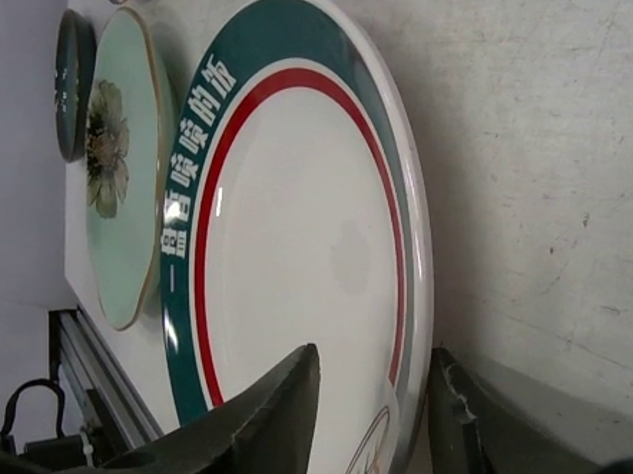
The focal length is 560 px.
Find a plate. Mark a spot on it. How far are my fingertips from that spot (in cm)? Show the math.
Where the fingertips would meet: at (371, 361), depth ~ 14.9 cm
Plate: at (132, 108), depth ~ 37.4 cm
Forward = object depth - fingertip depth = 37.4 - 14.9 = 22.5 cm
Right of the fingertips ~ -17.1 cm
Down from the fingertips ~ -14.5 cm
Distance = sqrt(forward**2 + right**2 + down**2) = sqrt(22.5**2 + (-17.1)**2 + (-14.5)**2) = 31.8 cm
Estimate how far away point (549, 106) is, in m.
0.126
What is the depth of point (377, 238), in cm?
17.2
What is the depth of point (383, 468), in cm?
14.4
